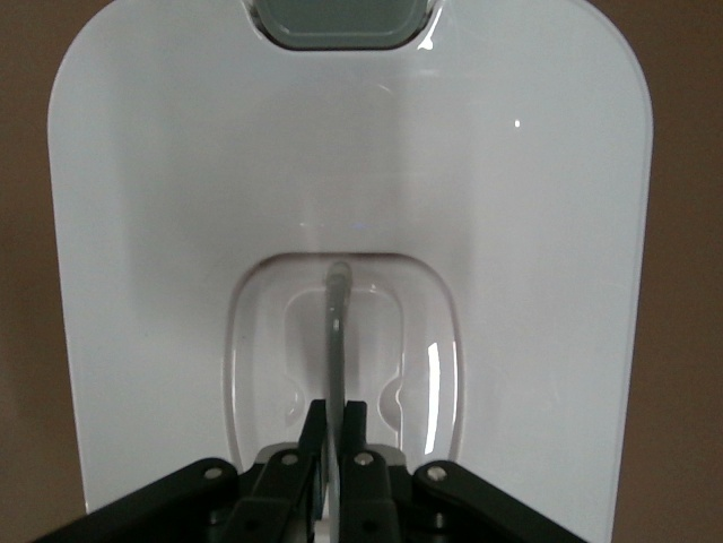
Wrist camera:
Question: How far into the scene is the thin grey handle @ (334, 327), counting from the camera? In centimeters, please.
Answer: 17 cm.

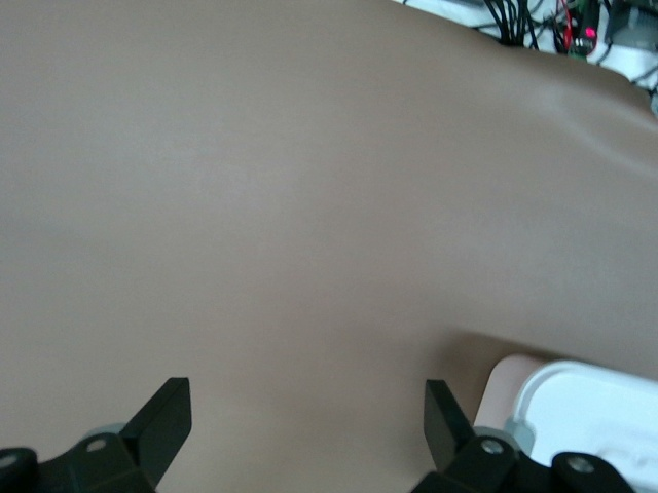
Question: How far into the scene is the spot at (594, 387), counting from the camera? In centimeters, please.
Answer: 49 cm.

